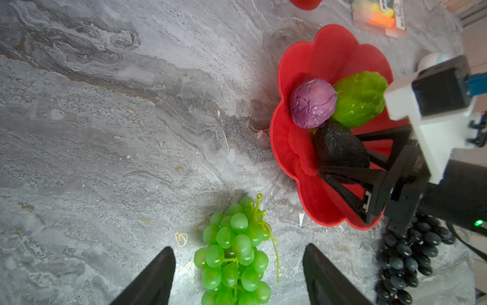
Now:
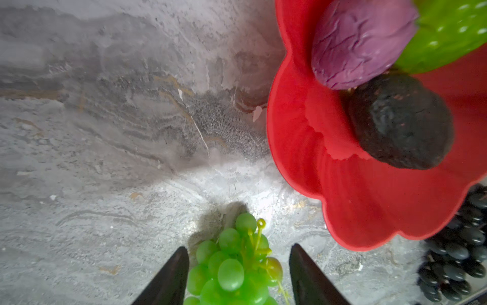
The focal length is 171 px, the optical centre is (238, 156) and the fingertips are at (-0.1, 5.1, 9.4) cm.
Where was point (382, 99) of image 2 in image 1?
[331, 133]
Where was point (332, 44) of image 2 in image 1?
[298, 110]
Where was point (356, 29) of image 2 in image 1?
[306, 104]
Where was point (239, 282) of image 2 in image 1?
[245, 226]
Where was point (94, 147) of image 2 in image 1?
[163, 132]
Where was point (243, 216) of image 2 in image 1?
[245, 198]
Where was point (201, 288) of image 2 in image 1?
[215, 236]
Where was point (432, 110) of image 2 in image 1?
[355, 144]
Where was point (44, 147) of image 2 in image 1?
[135, 125]
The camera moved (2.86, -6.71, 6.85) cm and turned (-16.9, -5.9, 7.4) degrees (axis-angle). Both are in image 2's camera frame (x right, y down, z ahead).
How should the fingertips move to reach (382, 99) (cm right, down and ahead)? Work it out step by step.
Same point in image 1: (331, 133)
Lens distortion: small
With the camera's turn undone = (331, 133) rotated by (16.9, 5.9, -7.4) degrees = (359, 58)
Disparity in y = 58 - 99 = -41 px
Pixels from centre = 58 - 156 = -98 px
Depth = (focal length × move down - pixels from centre × move ahead) / disparity = (171 × (-6.71) - (-98) × 6.85) / (-41) = (-1147.41 - (-671.3)) / (-41) = -476.11 / (-41) = 11.6 cm
Right of the camera ≈ 9.8 cm
Down from the camera ≈ -3.7 cm
From the fingertips = (right, down, depth) - fingertips = (9.8, -3.7, 11.6) - (-0.1, 5.1, 9.4) = (9.9, -8.8, 2.2) cm
If I closed now, would that point be between the fingertips? no
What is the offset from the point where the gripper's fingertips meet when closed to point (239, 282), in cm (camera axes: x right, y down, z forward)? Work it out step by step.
Same point in image 1: (245, 226)
Lens distortion: small
With the camera's turn undone = (245, 226) rotated by (16.9, 5.9, -7.4) degrees = (267, 170)
Disparity in y = 170 - 282 = -112 px
Pixels from centre = 170 - 156 = 14 px
Depth = (focal length × move down - pixels from centre × move ahead) / disparity = (171 × (-6.71) - 14 × 6.85) / (-112) = (-1147.41 - 95.9) / (-112) = -1243.31 / (-112) = 11.1 cm
Right of the camera ≈ 0.1 cm
Down from the camera ≈ 7.6 cm
From the fingertips = (right, down, depth) - fingertips = (0.1, 7.6, 11.1) - (-0.1, 5.1, 9.4) = (0.2, 2.5, 1.7) cm
If I closed now, would that point be between the fingertips? no
